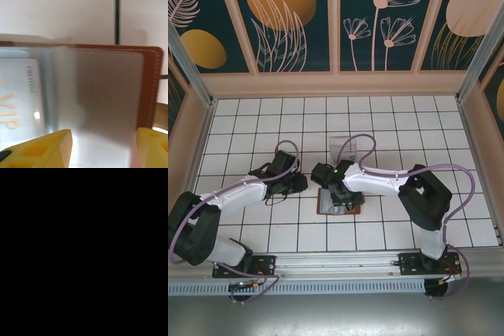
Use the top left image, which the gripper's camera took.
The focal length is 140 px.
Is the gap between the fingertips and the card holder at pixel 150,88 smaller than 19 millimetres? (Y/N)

N

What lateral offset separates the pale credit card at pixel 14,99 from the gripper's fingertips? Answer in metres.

Left: 0.060 metres

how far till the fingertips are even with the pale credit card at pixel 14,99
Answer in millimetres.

9 millimetres

